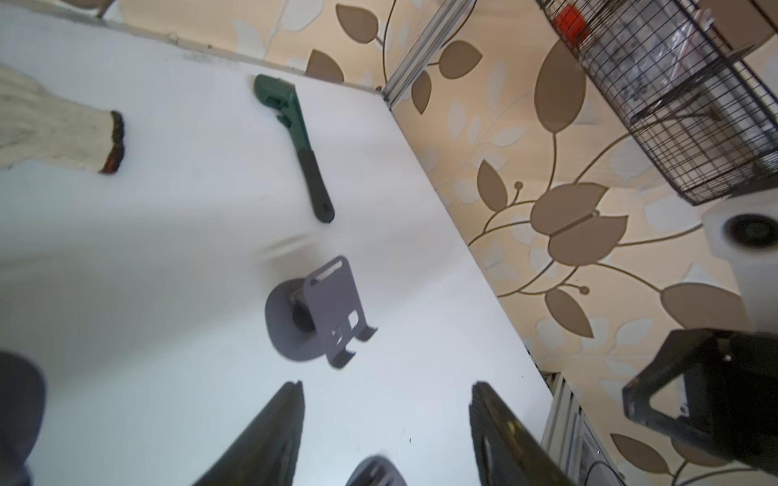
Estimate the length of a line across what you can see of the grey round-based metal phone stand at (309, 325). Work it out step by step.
True size ≈ 9.1 cm
Edges: (272, 343), (360, 302)
Size in pixels = √((360 - 272)² + (343 - 302)²) = 97 px
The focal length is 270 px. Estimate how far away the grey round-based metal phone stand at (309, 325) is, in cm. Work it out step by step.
Distance = focal length · true size / size in pixels = 270 · 9.1 / 97 = 25.3 cm
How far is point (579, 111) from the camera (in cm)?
48.4
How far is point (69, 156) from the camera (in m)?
0.224
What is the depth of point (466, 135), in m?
0.619
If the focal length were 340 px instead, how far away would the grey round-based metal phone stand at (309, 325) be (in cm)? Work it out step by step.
Distance = focal length · true size / size in pixels = 340 · 9.1 / 97 = 31.9 cm
